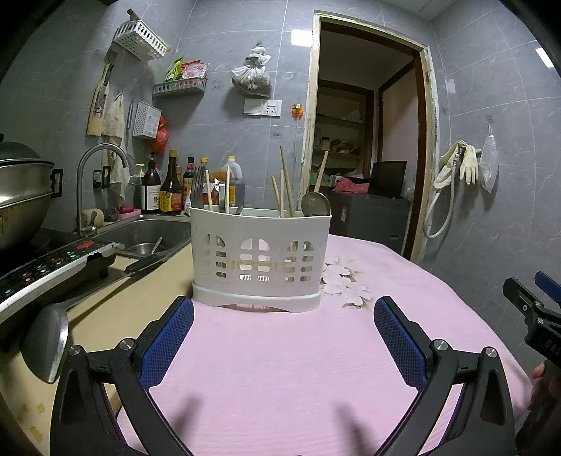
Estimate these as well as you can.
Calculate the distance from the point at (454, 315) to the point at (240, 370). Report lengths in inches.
13.2 in
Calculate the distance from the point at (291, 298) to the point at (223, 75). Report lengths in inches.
41.7 in
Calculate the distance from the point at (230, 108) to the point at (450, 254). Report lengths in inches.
52.4 in
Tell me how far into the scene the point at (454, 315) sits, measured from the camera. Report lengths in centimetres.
25.1 cm
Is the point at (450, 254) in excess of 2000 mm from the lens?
no
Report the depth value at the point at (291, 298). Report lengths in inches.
10.7 in
